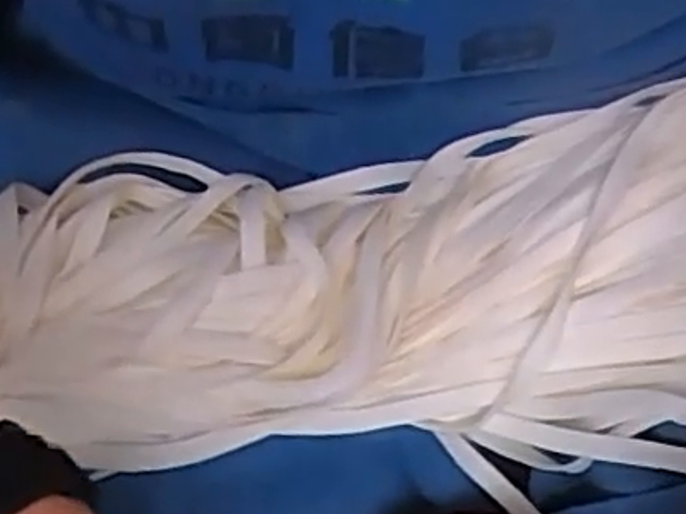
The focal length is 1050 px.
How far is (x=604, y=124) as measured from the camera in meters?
0.376

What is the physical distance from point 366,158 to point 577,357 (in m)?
0.103

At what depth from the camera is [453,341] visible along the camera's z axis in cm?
35.4

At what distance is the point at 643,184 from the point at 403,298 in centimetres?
9.2

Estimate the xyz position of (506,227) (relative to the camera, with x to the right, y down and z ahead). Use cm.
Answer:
(5.7, -1.1, 36.4)

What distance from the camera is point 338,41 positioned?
32.8 centimetres

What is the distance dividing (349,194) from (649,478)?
0.140 meters

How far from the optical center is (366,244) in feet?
1.172

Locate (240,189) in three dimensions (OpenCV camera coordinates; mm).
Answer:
(-35, -24, 368)

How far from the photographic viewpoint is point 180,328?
1.109ft

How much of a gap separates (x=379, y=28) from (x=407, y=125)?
0.054 meters

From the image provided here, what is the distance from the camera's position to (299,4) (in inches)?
12.65

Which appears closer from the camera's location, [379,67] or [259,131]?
[379,67]

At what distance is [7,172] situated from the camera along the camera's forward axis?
40.3cm

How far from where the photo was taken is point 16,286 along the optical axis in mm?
350

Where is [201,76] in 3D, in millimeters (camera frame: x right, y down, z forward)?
(-47, -60, 350)

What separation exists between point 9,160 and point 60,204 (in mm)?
54

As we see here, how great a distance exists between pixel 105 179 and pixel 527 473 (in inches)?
7.32

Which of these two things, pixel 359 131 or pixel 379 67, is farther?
pixel 359 131

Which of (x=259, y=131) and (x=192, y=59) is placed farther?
(x=259, y=131)

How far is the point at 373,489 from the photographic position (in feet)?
1.303
